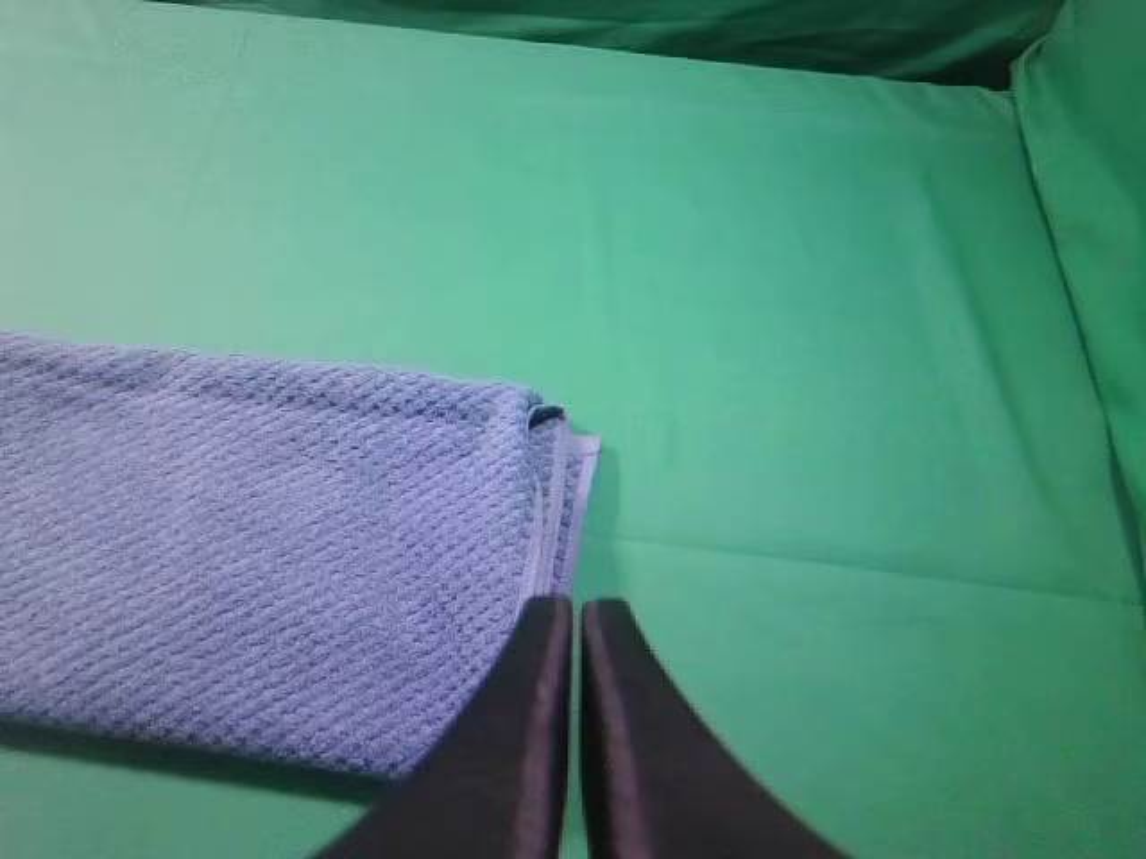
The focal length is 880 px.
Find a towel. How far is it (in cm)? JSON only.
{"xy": [269, 559], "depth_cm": 43.3}
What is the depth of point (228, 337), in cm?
51.5
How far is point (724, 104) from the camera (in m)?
0.601
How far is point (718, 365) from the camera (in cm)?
51.2
